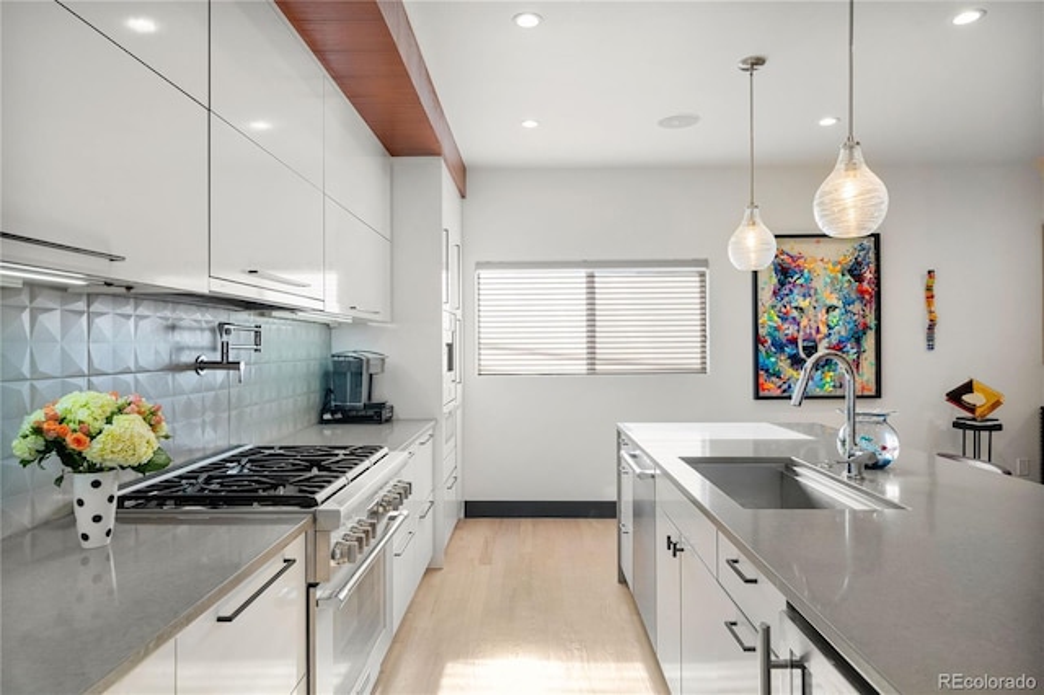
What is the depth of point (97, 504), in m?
1.284
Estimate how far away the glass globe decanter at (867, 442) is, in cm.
196.1
